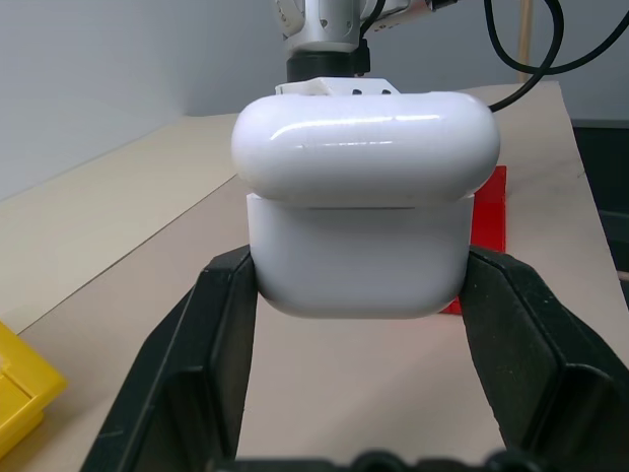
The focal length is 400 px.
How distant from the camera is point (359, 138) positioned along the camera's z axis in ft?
0.223

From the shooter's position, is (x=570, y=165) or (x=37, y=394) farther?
(x=570, y=165)

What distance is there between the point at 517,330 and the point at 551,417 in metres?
0.014

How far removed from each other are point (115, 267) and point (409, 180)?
0.350m

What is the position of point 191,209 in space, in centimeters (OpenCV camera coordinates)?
(-13.5, -2.9, 44.1)

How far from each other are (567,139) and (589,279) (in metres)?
0.247

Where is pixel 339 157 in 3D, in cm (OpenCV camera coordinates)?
(0.4, -1.3, 6.9)

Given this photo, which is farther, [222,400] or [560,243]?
[560,243]

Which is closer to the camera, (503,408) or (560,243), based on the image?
(503,408)

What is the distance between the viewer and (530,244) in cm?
26.4

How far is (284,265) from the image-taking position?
0.086 metres

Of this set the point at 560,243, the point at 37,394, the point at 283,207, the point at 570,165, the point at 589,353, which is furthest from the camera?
the point at 570,165

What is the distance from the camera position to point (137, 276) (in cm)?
33.6

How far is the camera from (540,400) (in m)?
0.063

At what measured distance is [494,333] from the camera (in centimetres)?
7.6

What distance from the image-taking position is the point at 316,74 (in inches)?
10.80

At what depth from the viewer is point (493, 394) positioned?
76mm

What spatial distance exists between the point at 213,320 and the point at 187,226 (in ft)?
1.177

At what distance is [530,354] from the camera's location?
65 mm

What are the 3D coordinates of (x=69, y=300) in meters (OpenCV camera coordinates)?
(-0.198, 0.053, 0.321)

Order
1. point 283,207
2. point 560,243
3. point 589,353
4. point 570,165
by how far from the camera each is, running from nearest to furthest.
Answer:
point 589,353 → point 283,207 → point 560,243 → point 570,165

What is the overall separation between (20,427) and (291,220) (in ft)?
0.640
